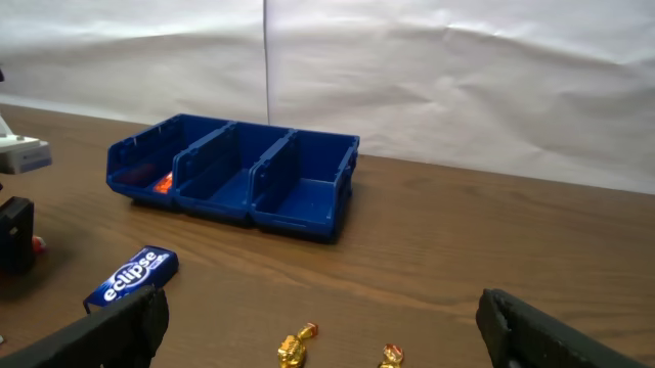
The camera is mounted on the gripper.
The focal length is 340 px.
(1) Hey, can you tell whether the gripper is left or right of the blue pack @ (x=131, y=276) in this picture?
Solution: Right
(2) To get to the blue pack @ (x=131, y=276), must the tray @ (x=236, y=174) move right or left in the picture?
Solution: Left
(3) The tray @ (x=236, y=174) is staying where it is; to get the blue pack @ (x=131, y=276) there, must it go farther from the camera or closer to it?
Solution: Farther
(4) Which vertical direction in the image is the tray @ (x=236, y=174) from the blue pack @ (x=131, y=276)? Answer up or down.
Solution: Up
